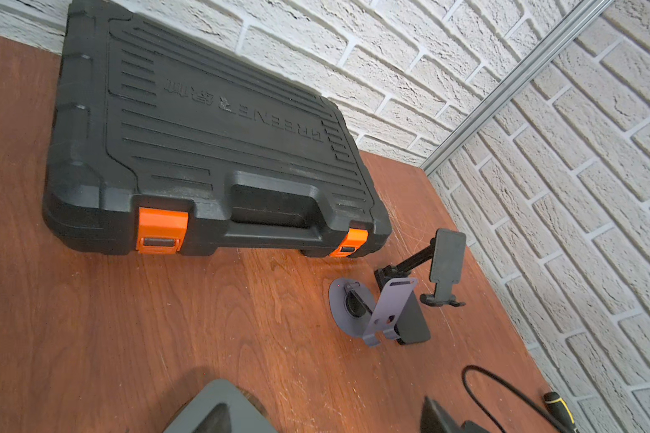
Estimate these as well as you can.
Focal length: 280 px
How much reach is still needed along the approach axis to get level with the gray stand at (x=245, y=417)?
Approx. 0.085 m.
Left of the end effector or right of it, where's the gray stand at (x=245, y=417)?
Left!
